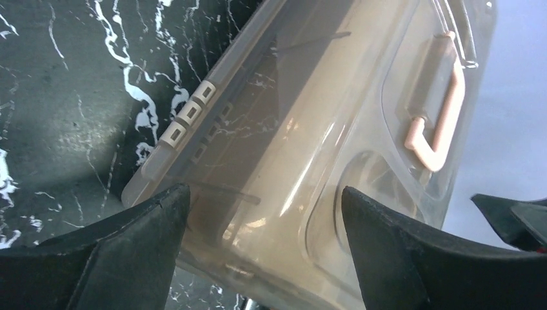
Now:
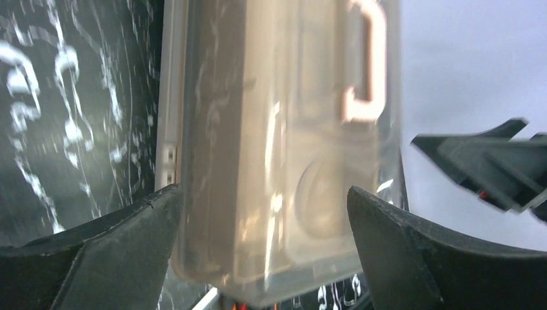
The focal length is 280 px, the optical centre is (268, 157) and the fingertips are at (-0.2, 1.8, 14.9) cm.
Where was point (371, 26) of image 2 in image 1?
[454, 85]
